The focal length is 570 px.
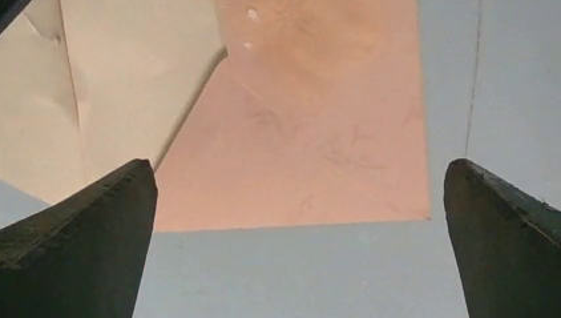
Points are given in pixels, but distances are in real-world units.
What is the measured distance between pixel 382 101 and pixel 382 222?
0.051 meters

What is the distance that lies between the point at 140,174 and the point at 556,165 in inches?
5.38

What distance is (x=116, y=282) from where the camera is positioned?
121 mm

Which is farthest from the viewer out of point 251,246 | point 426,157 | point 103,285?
point 251,246

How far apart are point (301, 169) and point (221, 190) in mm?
34

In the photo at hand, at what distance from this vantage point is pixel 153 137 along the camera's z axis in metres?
0.212

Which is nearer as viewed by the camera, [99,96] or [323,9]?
[323,9]

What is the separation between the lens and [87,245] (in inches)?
4.08

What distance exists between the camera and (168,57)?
193 millimetres

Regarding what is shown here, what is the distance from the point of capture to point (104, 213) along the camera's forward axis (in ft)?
0.370

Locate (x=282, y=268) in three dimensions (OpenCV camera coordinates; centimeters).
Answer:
(0.1, 4.4, 24.1)

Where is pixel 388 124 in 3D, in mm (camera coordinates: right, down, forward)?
(37, -12, 196)

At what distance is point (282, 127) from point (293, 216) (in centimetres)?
3.9

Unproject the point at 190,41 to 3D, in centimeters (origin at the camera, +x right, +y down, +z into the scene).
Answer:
(-3.0, -3.9, 18.8)

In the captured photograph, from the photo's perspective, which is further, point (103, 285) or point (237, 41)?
point (237, 41)

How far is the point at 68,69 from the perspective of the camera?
0.209 metres

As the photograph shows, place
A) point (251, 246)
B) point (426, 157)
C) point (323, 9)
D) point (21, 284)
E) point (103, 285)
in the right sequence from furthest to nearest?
point (251, 246) → point (426, 157) → point (323, 9) → point (103, 285) → point (21, 284)

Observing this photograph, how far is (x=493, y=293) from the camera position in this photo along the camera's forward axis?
4.45 inches

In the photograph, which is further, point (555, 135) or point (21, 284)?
point (555, 135)

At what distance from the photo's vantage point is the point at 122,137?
212 millimetres

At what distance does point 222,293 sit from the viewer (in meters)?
0.255

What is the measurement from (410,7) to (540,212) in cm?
8.8
